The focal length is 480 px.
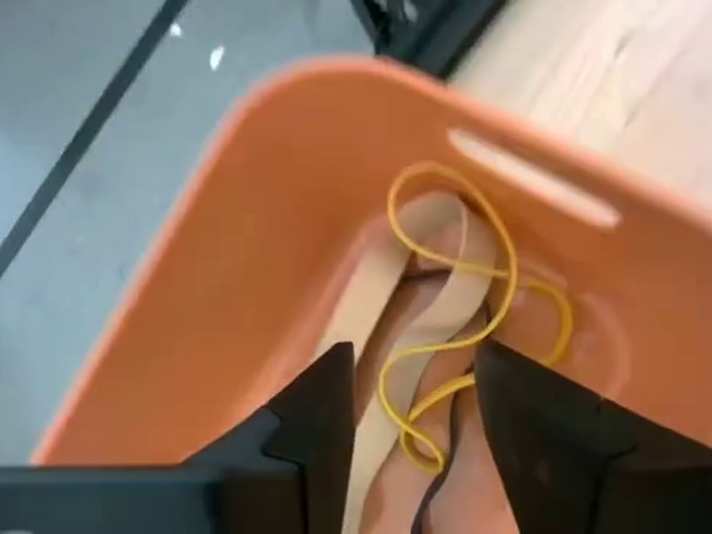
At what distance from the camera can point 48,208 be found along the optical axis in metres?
1.386

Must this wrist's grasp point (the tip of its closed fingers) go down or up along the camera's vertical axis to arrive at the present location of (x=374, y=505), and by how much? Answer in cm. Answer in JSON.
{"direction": "down", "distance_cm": 6.9}

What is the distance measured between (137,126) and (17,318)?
2.137 feet

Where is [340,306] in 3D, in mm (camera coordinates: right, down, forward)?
(-5, 14, 173)

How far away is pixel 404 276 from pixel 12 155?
5.560 feet

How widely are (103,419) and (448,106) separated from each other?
0.134m

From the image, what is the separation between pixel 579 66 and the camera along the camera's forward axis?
0.580ft

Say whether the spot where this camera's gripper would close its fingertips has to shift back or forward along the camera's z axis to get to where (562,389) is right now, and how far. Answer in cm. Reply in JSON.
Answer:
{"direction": "back", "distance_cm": 3.2}

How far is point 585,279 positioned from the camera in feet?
0.515

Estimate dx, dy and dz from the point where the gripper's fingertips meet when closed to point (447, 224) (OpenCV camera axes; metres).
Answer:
(0.018, -0.035, 0.054)

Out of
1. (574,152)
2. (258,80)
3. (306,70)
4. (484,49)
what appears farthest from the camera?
(258,80)

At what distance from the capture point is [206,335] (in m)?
0.162

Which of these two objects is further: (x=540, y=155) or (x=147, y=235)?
(x=147, y=235)

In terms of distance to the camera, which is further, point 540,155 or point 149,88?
point 149,88

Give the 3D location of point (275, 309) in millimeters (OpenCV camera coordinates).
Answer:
(-30, 16, 182)

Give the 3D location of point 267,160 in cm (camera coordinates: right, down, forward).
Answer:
(-2.5, -3.0, 13.9)

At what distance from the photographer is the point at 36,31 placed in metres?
1.485

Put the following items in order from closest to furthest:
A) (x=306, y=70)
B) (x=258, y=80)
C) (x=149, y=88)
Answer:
(x=306, y=70) → (x=258, y=80) → (x=149, y=88)

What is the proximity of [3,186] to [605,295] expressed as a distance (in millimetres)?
1751

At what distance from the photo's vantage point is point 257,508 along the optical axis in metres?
0.042

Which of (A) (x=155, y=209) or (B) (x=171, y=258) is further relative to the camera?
(A) (x=155, y=209)

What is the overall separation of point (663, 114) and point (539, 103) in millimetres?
42

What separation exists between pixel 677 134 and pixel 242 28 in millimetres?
1269

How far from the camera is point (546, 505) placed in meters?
0.073

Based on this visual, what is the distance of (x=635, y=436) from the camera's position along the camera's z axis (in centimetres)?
6.1

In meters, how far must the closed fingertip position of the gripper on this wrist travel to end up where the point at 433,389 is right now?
0.071

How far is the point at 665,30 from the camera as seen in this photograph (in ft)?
0.554
